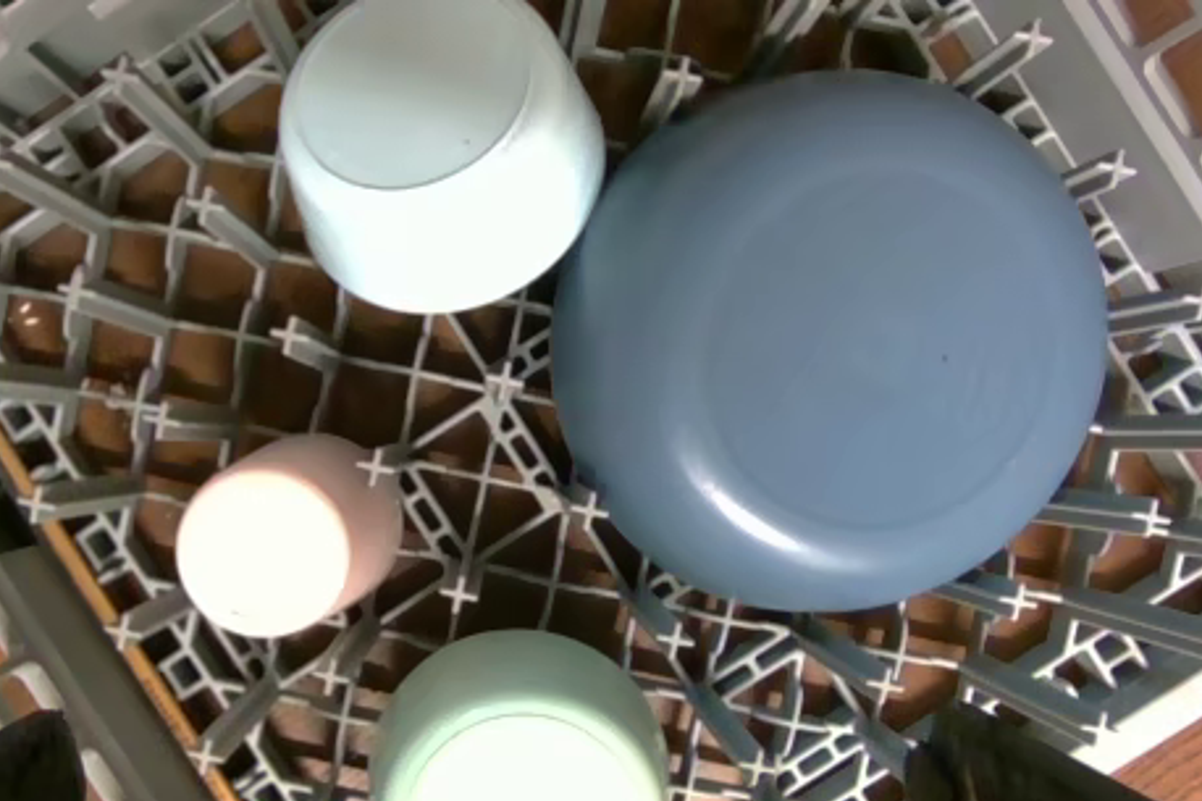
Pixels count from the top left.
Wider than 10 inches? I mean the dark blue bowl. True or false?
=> false
